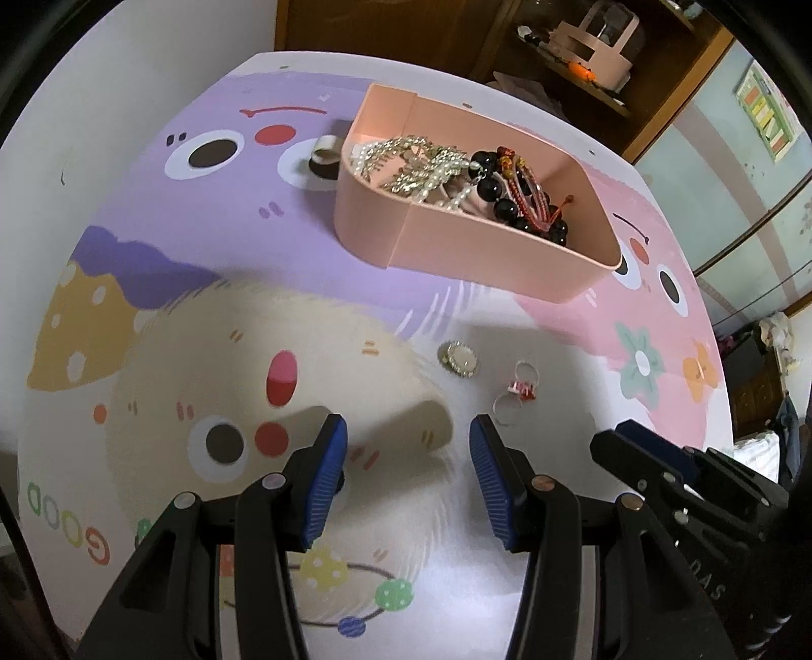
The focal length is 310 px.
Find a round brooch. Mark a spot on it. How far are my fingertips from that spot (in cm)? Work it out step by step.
Where the fingertips would meet: at (403, 426), depth ≈ 13.1 cm
Round brooch: at (459, 358), depth ≈ 15.4 cm
Ahead = object depth - fingertip depth = 15.4 - 13.1 = 2.3 cm
Right of the fingertips ≈ 2.8 cm
Down from the fingertips ≈ -2.8 cm
Distance = sqrt(ahead^2 + right^2 + down^2) = sqrt(2.3^2 + 2.8^2 + (-2.8)^2) = 4.6 cm
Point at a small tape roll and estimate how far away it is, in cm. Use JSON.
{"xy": [325, 150], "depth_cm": 15.2}
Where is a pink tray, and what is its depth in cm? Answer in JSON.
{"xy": [447, 256], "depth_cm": 15.4}
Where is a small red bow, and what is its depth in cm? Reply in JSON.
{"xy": [517, 389], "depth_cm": 15.3}
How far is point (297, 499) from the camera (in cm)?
7.3
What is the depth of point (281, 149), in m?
0.184
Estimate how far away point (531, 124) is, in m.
0.308
